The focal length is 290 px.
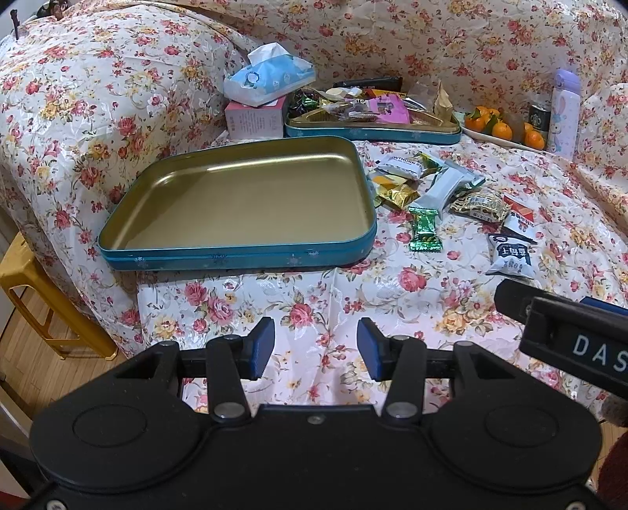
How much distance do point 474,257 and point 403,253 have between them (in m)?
0.077

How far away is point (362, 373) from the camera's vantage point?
0.720 ft

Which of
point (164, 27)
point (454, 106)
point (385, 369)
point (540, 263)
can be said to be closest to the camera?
point (385, 369)

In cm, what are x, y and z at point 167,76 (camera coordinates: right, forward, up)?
(-22.3, 33.2, 26.5)

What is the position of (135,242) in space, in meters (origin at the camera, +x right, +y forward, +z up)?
(-0.221, 0.306, 0.015)

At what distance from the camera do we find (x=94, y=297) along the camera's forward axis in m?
0.287

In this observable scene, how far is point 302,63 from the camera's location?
0.453m

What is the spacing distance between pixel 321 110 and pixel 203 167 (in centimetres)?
21.3

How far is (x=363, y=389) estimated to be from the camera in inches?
8.21

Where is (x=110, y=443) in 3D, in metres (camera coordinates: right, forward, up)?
(-0.043, 0.040, -0.039)

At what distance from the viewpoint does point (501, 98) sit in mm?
467

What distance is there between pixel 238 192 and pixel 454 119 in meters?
0.389

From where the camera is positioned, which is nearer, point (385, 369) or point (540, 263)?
point (385, 369)

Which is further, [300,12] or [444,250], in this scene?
[300,12]

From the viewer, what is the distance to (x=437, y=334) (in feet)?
0.766

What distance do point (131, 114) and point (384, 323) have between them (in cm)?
38.5

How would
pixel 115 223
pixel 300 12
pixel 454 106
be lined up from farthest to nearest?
1. pixel 454 106
2. pixel 300 12
3. pixel 115 223

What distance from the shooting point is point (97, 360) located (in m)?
0.773

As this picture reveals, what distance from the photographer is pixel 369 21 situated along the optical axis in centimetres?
40.1

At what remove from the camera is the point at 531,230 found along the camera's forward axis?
0.913ft

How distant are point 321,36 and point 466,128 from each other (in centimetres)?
32.3

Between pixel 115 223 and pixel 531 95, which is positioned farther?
pixel 531 95

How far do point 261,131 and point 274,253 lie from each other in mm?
298
